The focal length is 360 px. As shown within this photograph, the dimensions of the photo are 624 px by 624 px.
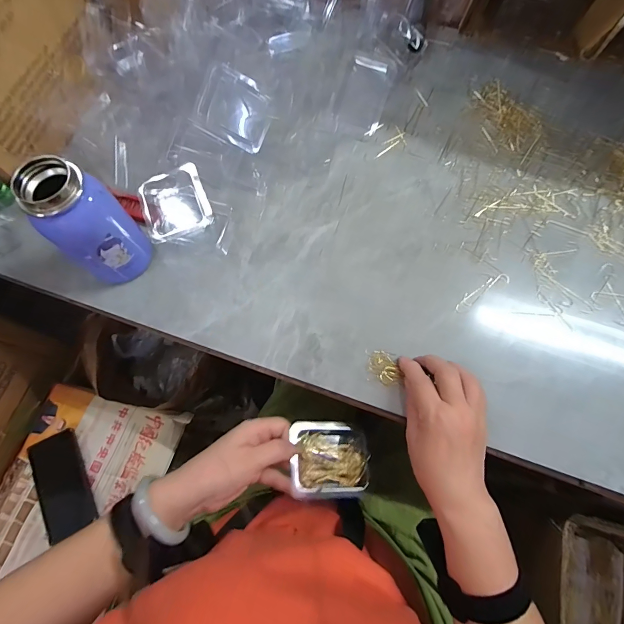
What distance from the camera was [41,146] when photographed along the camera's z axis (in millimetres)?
483

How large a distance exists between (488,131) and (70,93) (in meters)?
0.583

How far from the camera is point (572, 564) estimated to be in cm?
67.9

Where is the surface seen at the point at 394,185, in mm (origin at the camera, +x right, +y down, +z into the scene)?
(110, -168, 475)

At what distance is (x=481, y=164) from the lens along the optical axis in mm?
484

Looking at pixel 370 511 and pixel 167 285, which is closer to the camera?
pixel 167 285

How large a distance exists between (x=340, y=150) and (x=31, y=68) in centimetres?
40.0

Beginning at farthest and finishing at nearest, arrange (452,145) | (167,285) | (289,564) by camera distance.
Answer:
(452,145) → (167,285) → (289,564)

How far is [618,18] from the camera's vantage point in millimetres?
495

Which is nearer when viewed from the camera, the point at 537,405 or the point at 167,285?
the point at 537,405

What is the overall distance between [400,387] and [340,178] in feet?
0.937

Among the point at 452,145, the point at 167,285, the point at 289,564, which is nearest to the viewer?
the point at 289,564

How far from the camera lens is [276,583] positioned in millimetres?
289

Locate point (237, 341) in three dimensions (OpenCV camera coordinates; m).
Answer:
(-0.084, 0.034, 0.409)

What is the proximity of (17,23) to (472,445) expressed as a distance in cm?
67.9

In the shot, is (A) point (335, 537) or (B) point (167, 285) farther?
(B) point (167, 285)

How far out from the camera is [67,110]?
1.647ft

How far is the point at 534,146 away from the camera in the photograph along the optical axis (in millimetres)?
488

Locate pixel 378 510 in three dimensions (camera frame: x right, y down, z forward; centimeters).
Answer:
(9.3, 27.7, 50.0)

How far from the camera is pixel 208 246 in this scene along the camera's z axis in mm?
451

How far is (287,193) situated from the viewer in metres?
0.477

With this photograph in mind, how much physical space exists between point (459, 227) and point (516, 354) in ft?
0.555

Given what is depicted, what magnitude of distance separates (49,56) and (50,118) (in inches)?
2.89
